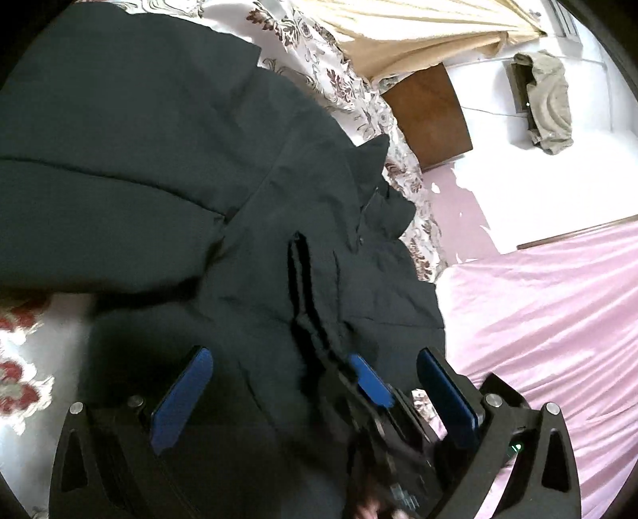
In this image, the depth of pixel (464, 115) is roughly 130 cm.
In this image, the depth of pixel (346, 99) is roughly 48 cm.
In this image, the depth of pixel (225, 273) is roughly 12 cm.
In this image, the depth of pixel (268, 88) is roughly 18 cm.
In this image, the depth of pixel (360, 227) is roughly 33 cm.
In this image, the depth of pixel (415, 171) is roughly 132 cm.
